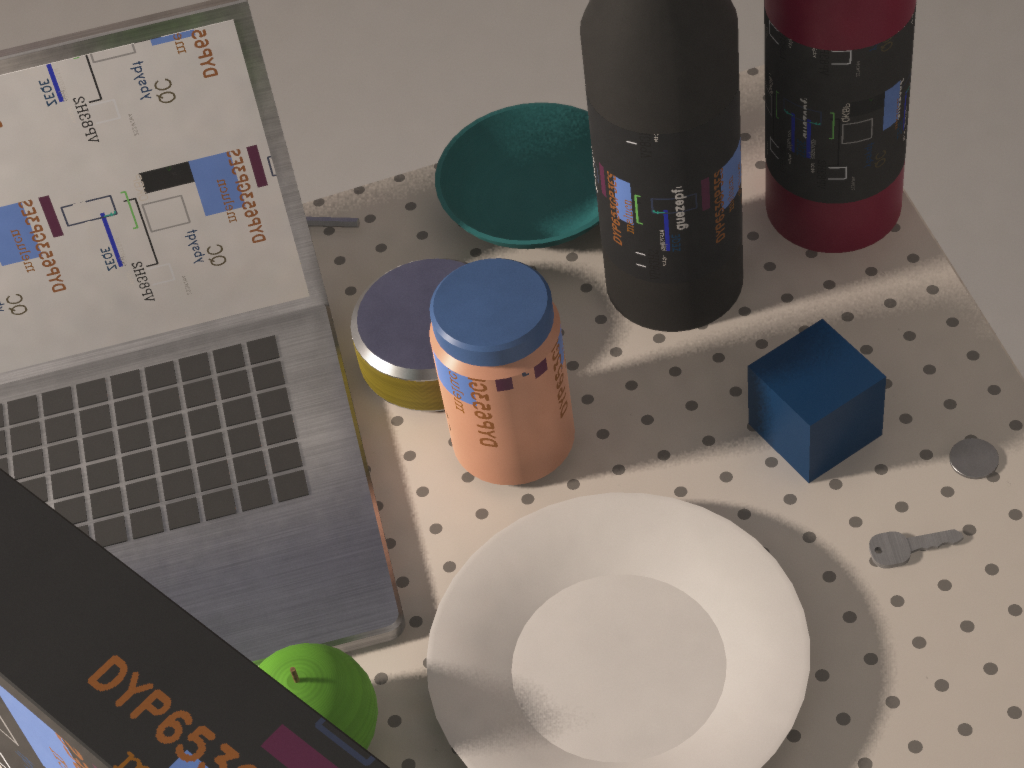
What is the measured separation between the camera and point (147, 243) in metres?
1.048

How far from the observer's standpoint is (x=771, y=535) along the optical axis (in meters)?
0.993

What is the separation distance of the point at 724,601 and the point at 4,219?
412mm

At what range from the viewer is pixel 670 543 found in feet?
3.223

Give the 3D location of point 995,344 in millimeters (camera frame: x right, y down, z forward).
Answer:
(255, -21, 1052)

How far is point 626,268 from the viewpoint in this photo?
1053 millimetres

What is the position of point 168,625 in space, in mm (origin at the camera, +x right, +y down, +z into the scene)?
(-110, 77, 639)

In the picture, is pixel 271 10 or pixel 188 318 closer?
pixel 188 318

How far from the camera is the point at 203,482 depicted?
1.034m

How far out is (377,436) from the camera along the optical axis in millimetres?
1057

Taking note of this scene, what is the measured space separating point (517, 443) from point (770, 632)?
0.157m

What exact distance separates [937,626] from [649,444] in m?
0.177

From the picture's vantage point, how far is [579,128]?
1.157 meters

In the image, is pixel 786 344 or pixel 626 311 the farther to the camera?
pixel 626 311

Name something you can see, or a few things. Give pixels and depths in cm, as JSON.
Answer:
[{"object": "jar", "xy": [502, 371], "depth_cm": 95.2}, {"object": "cube", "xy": [816, 400], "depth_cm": 98.1}]

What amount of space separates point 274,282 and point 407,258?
0.087 meters

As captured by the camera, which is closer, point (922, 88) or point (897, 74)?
point (897, 74)

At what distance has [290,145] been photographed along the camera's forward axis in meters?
2.278
